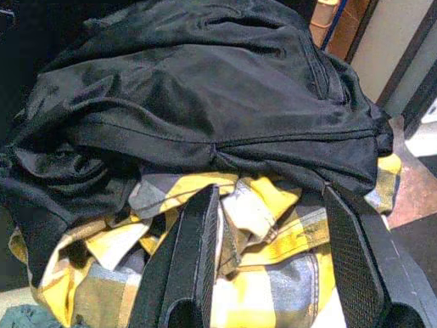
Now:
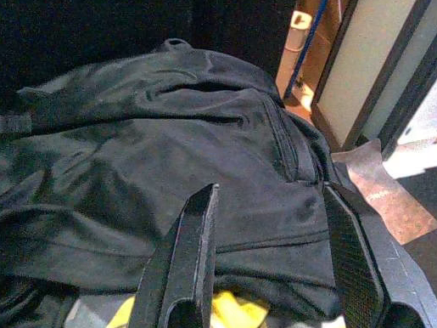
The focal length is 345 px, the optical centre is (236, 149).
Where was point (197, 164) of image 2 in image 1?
[241, 78]
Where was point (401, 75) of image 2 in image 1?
[430, 51]
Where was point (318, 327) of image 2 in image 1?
hidden
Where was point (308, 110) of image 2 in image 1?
hidden
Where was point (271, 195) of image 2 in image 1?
[305, 104]
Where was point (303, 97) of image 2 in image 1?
hidden
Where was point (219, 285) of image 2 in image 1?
[259, 169]
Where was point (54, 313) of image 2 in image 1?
[121, 189]
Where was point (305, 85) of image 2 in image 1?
hidden
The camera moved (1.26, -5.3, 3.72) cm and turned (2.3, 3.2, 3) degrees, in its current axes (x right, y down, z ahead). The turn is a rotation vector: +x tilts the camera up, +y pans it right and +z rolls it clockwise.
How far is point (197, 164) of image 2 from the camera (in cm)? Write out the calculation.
Match in image 1: (241, 78)
Lens distortion: small
Corrected for the turn = (241, 78) rotated by (-2.3, -3.2, -3) degrees = (218, 93)
Parallax in y = 93 - 164 = -71 px
Pixels from centre = 93 - 149 = -56 px
Depth = (focal length * move down - pixels from centre * move ahead) / parallax = (345 * (-5.3) - (-56) * 3.72) / (-71) = (-1828.5 - (-208.32)) / (-71) = -1620.18 / (-71) = 22.8 cm
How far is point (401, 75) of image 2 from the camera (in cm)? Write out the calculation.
Match in image 1: (430, 51)
Lens distortion: small
Corrected for the turn = (430, 51) rotated by (-2.3, -3.2, -3) degrees = (399, 59)
Parallax in y = 59 - 75 = -16 px
Pixels from centre = 59 - 149 = -90 px
Depth = (focal length * move down - pixels from centre * move ahead) / parallax = (345 * (-5.3) - (-90) * 3.72) / (-16) = (-1828.5 - (-334.8)) / (-16) = -1493.7 / (-16) = 93.4 cm
